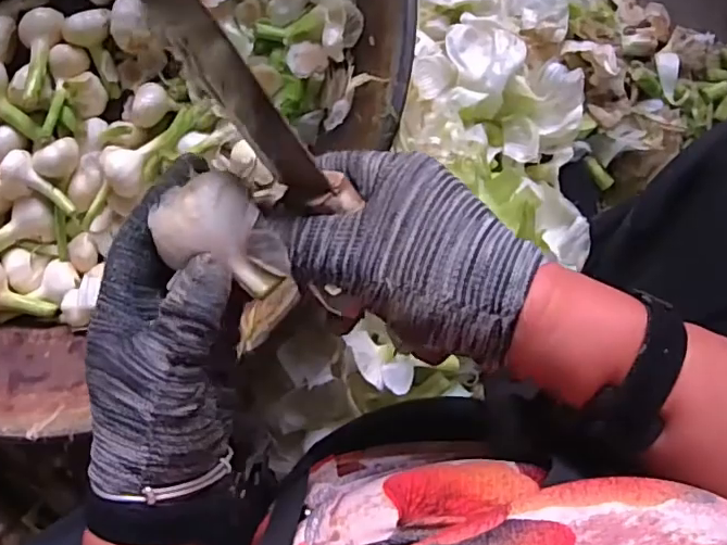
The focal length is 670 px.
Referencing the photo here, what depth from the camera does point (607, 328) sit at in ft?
0.841

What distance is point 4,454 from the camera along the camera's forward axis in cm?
67.9

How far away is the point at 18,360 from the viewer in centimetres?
55.7

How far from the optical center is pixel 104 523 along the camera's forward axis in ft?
0.903

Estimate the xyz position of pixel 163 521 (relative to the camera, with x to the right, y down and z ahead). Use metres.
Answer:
(-0.091, 0.112, 0.278)

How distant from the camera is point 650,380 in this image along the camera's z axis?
0.258 m

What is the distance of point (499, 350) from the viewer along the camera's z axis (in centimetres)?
26.9

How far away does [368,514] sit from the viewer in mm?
291

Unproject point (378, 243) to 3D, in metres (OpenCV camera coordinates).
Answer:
(0.006, -0.011, 0.263)

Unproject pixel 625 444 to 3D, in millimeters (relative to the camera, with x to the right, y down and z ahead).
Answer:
(113, 73, 265)

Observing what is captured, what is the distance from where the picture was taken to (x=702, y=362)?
25.3cm

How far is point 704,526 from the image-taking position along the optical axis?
0.198 m
